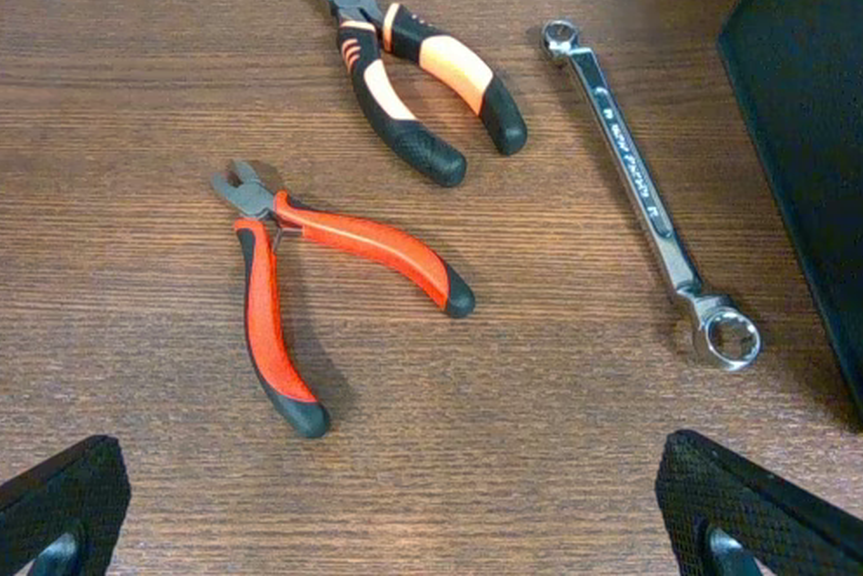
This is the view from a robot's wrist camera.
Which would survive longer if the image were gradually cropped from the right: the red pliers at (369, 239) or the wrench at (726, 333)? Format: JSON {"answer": "the red pliers"}
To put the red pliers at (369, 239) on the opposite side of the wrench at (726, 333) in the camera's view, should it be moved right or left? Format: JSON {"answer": "right"}
